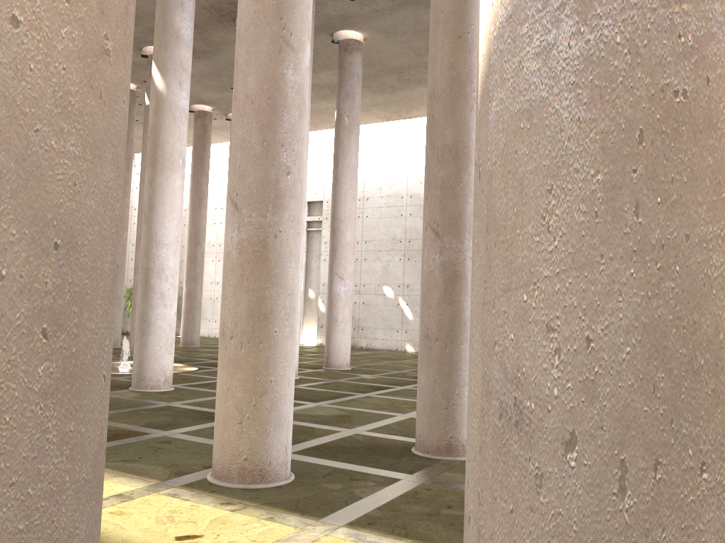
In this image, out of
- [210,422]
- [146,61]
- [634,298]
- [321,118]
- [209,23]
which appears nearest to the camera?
[634,298]

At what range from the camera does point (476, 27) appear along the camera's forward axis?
802 centimetres

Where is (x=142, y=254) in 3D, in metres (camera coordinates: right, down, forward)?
(-4.48, -0.34, 12.80)

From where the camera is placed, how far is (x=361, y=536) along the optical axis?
16.0 ft

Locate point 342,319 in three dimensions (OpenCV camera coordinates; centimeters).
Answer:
(-61, 145, 1908)

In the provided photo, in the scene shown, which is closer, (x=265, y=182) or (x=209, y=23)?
(x=265, y=182)

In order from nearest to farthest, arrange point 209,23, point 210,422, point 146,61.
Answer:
point 210,422, point 209,23, point 146,61

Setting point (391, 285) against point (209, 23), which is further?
point (391, 285)

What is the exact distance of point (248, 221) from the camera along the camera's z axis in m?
6.27

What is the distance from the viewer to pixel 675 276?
4.94 ft

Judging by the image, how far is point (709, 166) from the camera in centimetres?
154

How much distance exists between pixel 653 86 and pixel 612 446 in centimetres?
88

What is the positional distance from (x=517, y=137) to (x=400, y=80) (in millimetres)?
22951

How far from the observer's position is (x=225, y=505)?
551 cm

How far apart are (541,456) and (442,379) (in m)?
6.22

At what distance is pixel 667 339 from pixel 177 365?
17.8 metres

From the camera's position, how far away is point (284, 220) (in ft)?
20.8

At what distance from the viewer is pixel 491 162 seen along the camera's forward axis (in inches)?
70.9

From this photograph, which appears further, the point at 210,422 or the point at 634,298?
the point at 210,422

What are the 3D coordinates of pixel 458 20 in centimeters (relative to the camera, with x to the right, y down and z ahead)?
(122, -320, 800)

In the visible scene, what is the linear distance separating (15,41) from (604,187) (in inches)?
65.5

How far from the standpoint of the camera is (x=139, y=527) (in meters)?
4.88

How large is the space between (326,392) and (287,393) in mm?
7322
